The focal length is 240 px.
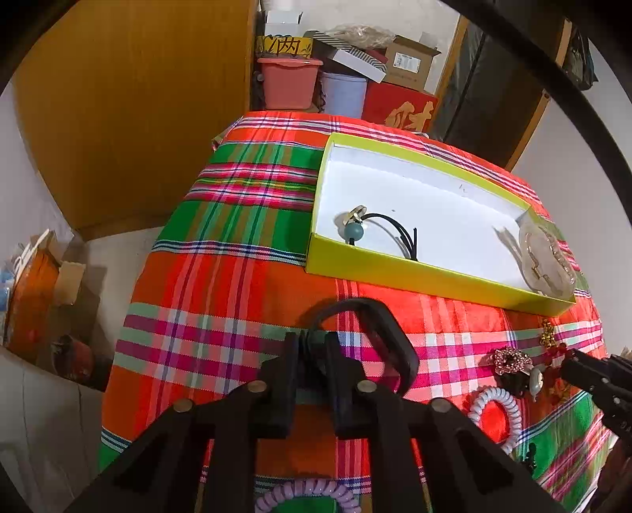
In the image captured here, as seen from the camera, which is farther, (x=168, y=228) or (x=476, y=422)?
(x=168, y=228)

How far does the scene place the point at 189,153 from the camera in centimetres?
57.4

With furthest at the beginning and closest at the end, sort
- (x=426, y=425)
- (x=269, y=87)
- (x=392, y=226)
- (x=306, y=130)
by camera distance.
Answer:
1. (x=269, y=87)
2. (x=306, y=130)
3. (x=392, y=226)
4. (x=426, y=425)

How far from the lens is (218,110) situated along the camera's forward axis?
19.28 inches

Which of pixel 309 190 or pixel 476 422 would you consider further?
pixel 309 190

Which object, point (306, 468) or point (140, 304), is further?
point (140, 304)

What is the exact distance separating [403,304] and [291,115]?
311 millimetres

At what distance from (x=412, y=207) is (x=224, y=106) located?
0.569 m

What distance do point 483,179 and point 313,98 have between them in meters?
0.863

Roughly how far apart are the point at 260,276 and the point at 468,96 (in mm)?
1979

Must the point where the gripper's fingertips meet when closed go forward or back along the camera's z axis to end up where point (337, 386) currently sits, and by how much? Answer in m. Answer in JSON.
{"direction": "back", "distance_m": 0.051}

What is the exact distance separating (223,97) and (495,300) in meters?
0.677

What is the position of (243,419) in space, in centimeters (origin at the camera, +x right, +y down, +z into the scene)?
(-2.1, 4.3, 6.1)

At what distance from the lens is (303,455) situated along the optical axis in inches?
3.77

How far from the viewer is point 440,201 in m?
0.220

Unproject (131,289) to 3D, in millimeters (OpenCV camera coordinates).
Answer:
(-609, 46, 645)

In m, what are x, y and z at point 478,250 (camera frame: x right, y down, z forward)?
(0.154, -0.024, 0.189)

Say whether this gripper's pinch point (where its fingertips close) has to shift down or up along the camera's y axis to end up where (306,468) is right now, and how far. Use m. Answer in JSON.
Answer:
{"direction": "down", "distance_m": 0.060}

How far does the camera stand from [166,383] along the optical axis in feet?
0.340

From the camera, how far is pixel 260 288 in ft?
0.469

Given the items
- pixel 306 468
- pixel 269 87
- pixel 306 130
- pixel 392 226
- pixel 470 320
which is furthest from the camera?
pixel 269 87

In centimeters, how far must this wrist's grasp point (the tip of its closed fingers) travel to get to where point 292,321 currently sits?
1.5

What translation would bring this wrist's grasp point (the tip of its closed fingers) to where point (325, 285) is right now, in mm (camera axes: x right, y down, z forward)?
(8, -29, 19)

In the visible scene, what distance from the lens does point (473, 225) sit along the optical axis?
0.209 metres

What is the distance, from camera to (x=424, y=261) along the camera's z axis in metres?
0.170

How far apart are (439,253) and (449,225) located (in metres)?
0.046

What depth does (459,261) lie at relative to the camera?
0.578 feet
